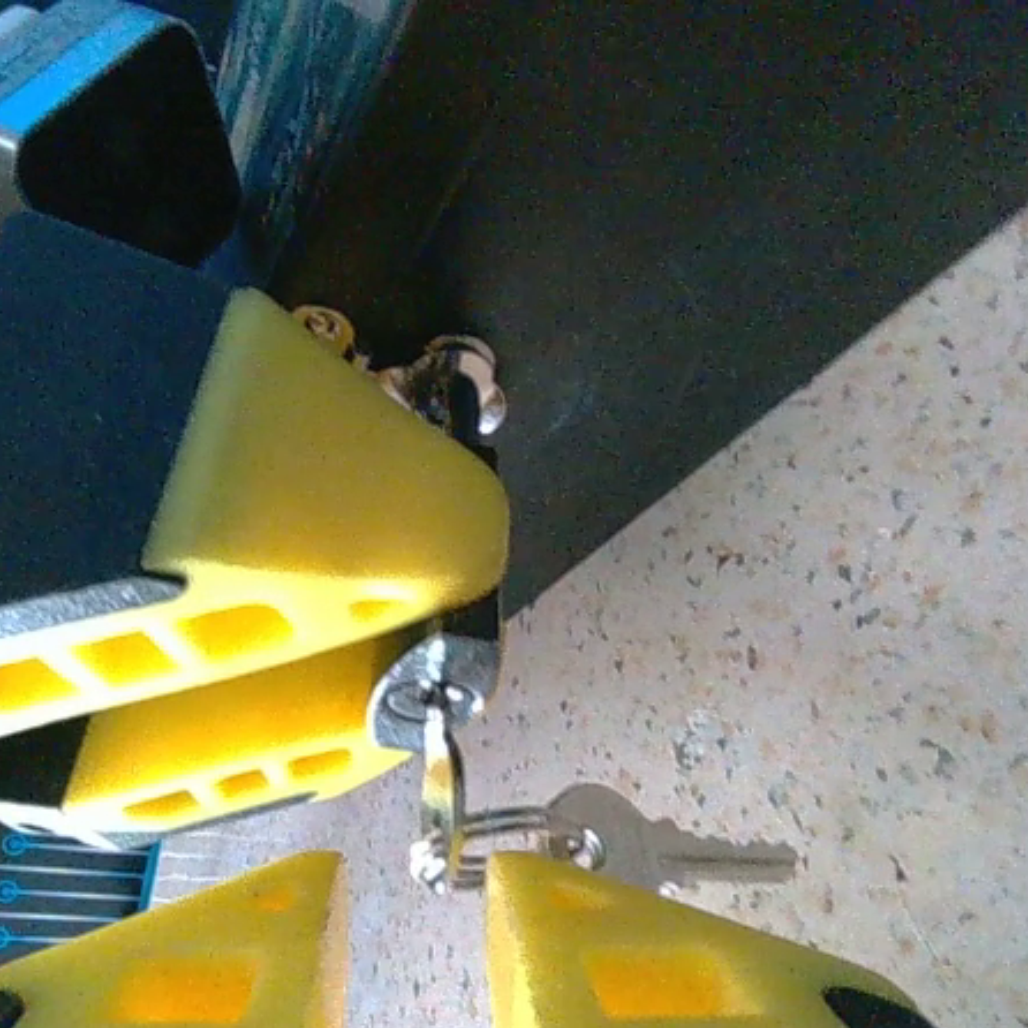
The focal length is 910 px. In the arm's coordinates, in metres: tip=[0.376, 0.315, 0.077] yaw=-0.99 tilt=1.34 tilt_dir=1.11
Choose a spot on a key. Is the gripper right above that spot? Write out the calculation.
Key: at (676, 858)
Where the gripper would land: (871, 935)
Error right in the image ~ 0.001 m
Error up in the image ~ 0.007 m
Image right, in the arm's axes = (cos(yaw), sin(yaw)) = (cos(-0.99), sin(-0.99)) = (0.549, -0.836)
Image up, in the arm's axes = (-sin(yaw), cos(yaw)) = (0.836, 0.549)
Move = error right * image right + error up * image up = 0.001 * (0.549, -0.836) + 0.007 * (0.836, 0.549) = (0.006, 0.003) m
New position = tip + move = (0.376, 0.315) + (0.006, 0.003) = (0.382, 0.318) m
Distance to move = sqrt(0.006**2 + 0.003**2) = 0.007 m
Lined up (within 0.02 m)? 0.007 < 0.02, so yes
